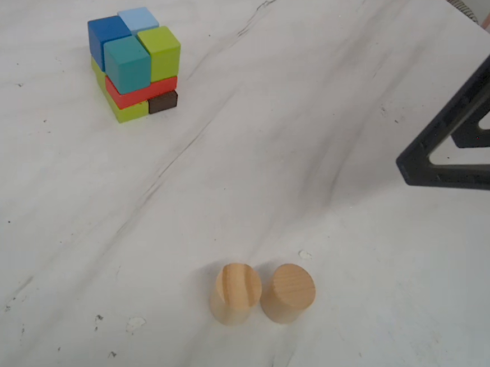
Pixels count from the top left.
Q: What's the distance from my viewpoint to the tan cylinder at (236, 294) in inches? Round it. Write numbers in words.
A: nine inches
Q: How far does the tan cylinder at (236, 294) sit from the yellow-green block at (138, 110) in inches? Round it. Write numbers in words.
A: seven inches
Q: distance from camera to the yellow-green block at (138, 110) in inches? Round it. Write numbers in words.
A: fourteen inches
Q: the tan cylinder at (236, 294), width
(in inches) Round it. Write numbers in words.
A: one inch
